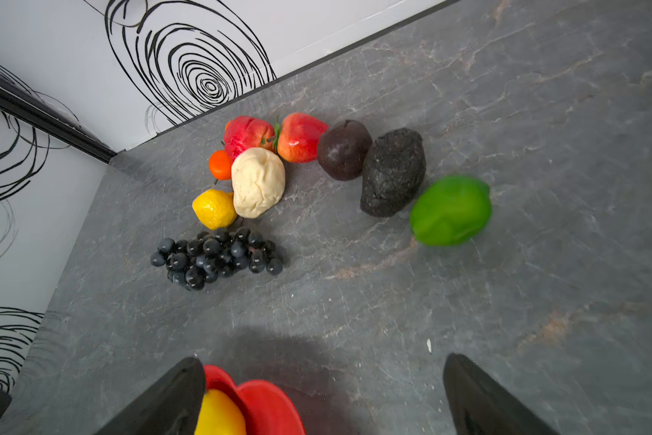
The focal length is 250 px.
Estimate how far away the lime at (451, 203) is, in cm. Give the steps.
True size ≈ 5.2 cm
Edges: (451, 176), (451, 245)
Size in the image = 245 - 176 = 69 px
Distance from the camera = focal length · true size / size in the image = 250 · 5.2 / 69 = 18.8 cm
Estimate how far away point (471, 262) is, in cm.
21.6
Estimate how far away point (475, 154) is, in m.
0.25
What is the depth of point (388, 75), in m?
0.34
